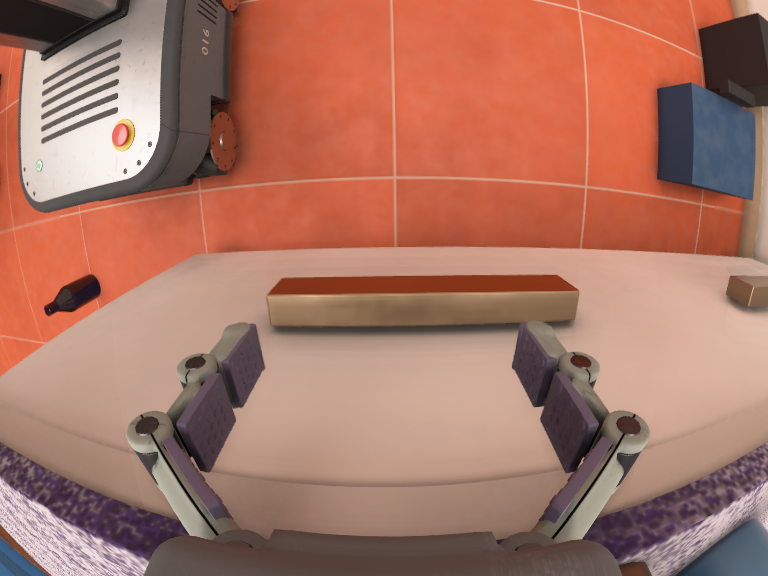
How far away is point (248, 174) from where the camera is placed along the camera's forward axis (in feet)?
2.03

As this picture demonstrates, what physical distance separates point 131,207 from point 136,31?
17.24 inches

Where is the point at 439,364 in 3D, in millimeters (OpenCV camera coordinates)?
(40, 55, 243)

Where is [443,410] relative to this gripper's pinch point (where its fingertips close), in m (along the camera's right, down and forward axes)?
(0.034, 0.049, 0.056)

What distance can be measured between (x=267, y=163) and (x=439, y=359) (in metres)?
0.54

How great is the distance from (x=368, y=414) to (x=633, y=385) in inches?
7.33

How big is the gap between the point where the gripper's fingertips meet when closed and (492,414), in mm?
94

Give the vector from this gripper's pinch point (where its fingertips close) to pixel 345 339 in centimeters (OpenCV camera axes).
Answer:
(-3.3, 1.9, 14.5)

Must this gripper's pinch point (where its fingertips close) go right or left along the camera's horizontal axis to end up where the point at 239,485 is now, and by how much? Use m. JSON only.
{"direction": "left", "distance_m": 0.065}

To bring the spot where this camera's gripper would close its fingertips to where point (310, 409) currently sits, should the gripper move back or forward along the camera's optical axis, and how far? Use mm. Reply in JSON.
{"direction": "forward", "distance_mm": 58}

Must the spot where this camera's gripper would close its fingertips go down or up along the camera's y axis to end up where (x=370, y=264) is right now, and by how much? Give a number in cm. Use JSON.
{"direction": "up", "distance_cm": 5.8}

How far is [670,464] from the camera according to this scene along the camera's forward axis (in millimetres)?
115

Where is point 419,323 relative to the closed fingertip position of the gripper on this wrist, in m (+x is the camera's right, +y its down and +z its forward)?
(0.028, 0.006, 0.154)

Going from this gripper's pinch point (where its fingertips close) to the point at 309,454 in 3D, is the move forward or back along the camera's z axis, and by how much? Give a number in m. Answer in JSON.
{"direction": "forward", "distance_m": 0.023}

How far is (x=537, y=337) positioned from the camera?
4.71 inches

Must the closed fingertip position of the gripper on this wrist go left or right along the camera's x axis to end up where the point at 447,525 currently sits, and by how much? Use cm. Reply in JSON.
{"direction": "right", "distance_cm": 2.3}

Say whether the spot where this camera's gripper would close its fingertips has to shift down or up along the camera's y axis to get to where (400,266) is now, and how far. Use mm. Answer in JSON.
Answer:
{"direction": "up", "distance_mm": 54}

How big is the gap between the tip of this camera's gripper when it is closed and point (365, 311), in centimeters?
15.1

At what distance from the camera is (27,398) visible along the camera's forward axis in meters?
0.16

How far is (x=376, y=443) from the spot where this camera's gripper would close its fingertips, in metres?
0.07
